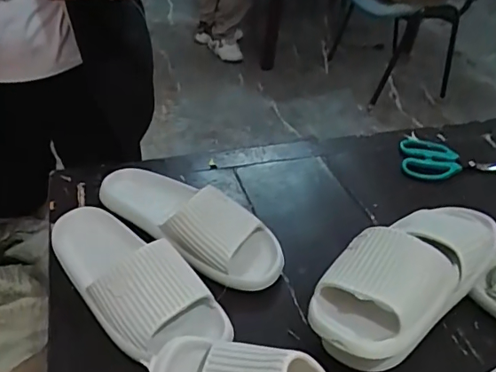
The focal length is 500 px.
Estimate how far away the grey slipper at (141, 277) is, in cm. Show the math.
Edge pixels: (53, 226), (232, 338)
Real size parallel to the image plane ≈ 23.0 cm
Size in pixels = √((232 − 53)² + (338 − 226)²) = 211 px
Depth = focal length × real size ÷ size in pixels = 500 × 23.0 ÷ 211 = 54.5 cm
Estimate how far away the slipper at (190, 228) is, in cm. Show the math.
Edge pixels: (118, 169), (277, 279)
Real size parallel to the image plane ≈ 23.7 cm
Size in pixels = √((277 − 118)² + (279 − 169)²) = 193 px
Depth = focal length × real size ÷ size in pixels = 500 × 23.7 ÷ 193 = 61.4 cm
